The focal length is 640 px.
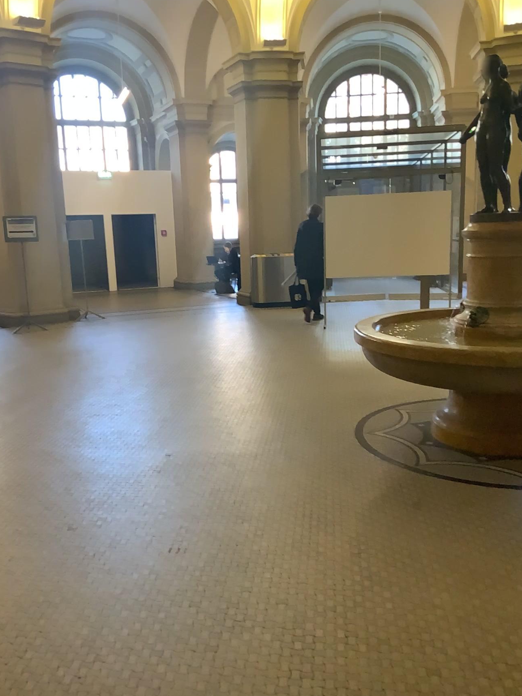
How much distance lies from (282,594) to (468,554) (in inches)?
35.9

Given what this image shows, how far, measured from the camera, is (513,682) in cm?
216

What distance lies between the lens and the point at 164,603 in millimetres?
2665

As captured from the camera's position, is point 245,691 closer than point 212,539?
Yes

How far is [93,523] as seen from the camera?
3393 mm

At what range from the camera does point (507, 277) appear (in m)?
4.24

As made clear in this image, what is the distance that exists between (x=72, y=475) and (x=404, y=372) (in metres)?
2.18

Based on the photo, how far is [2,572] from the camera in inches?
115

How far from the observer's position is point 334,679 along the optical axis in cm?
220

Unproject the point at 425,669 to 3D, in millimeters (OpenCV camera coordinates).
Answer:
(563, 1102, 2229)

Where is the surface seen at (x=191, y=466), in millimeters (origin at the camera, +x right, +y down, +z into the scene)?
(-449, 762, 4160)

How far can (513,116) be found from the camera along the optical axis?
172 inches

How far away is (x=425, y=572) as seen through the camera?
9.33 ft

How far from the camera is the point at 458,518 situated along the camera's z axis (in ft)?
11.0

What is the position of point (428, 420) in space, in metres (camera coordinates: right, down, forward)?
(1.27, 0.55, 4.91)

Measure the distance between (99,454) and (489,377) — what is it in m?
2.57

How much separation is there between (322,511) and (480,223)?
220cm

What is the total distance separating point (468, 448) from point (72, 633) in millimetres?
2726

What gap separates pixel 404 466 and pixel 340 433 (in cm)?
75
